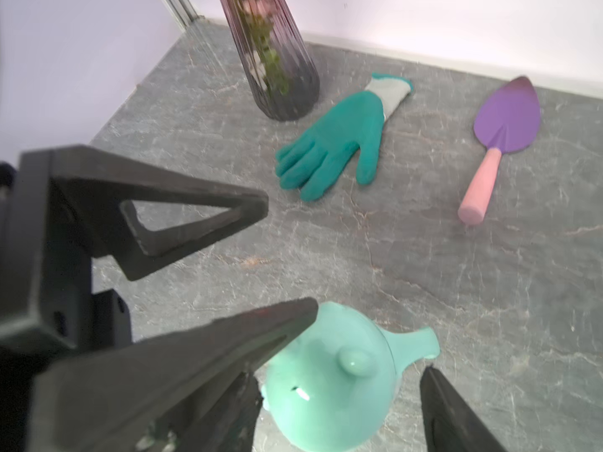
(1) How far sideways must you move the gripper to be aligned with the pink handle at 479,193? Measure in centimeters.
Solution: Right: 14.7 cm.
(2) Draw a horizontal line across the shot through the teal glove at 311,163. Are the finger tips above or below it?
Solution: Below.
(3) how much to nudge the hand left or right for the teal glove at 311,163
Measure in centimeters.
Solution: Left: 3.7 cm.
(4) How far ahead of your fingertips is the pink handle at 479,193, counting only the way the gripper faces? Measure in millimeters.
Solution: 220 mm.
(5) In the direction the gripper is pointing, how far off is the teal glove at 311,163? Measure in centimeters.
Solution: 30.8 cm.
